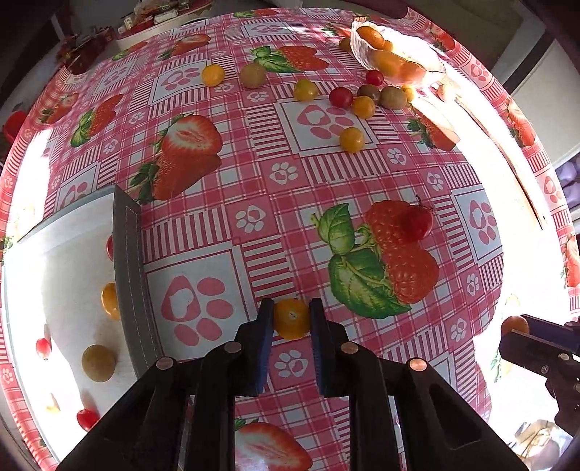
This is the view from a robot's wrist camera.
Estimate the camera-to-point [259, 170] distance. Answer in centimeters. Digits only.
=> 14.7
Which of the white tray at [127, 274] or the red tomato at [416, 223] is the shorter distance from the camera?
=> white tray
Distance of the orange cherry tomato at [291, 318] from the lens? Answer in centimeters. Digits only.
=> 11.1
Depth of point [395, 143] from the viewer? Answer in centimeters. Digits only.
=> 16.4
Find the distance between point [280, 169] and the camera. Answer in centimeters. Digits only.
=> 14.9
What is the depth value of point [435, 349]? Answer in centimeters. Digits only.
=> 12.5
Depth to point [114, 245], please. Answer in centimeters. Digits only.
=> 9.4
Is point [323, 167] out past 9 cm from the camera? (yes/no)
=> yes
